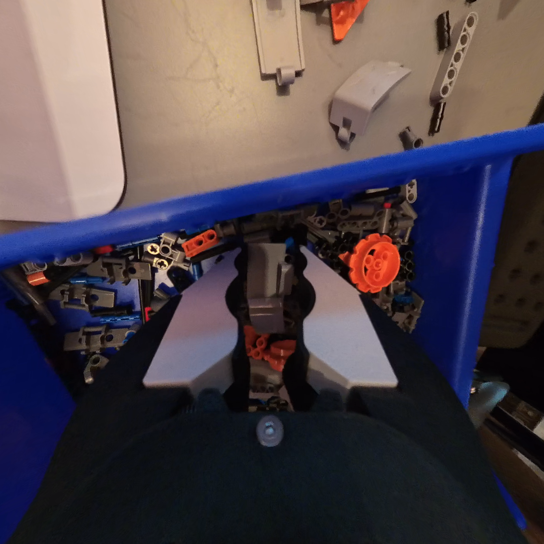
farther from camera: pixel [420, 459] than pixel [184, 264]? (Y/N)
N.
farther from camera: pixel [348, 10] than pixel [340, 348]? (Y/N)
Y.
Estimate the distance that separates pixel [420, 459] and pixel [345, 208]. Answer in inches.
4.8 inches.
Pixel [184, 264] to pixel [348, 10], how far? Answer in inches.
6.4 inches.
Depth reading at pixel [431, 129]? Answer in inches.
5.9 inches.
